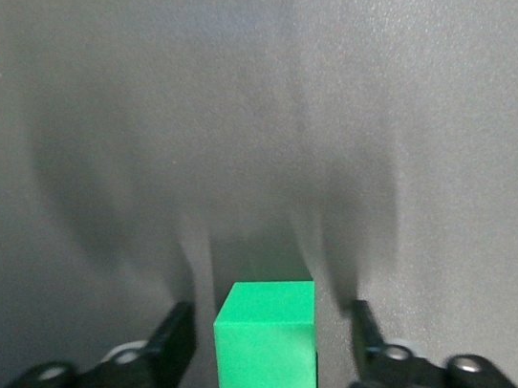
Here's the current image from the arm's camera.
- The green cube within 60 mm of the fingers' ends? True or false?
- True
